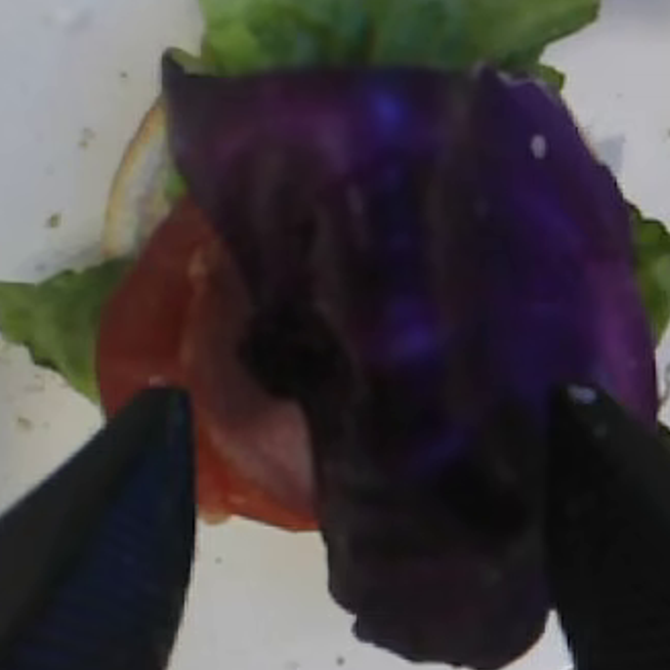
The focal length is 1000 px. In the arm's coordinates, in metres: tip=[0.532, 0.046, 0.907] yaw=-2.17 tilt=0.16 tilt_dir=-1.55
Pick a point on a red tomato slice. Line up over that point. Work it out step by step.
Red tomato slice: at (169, 330)
Spot straight below the gripper: (373, 459)
Offset right in the image ~ -0.025 m
Offset up in the image ~ 0.006 m
Image right, in the arm's axes = (cos(yaw), sin(yaw)) = (cos(-2.17), sin(-2.17)) = (-0.564, -0.826)
Image up, in the arm's axes = (-sin(yaw), cos(yaw)) = (0.826, -0.564)
Move = offset right * image right + offset up * image up = -0.025 * (-0.564, -0.826) + 0.006 * (0.826, -0.564) = (0.019, 0.017) m
Goal = tip + move = (0.532, 0.046) + (0.019, 0.017) = (0.551, 0.063) m
Length of the move = sqrt(0.019**2 + 0.017**2) = 0.025 m
Lined up before the move (within 0.02 m)? 0.025 >= 0.02, so no
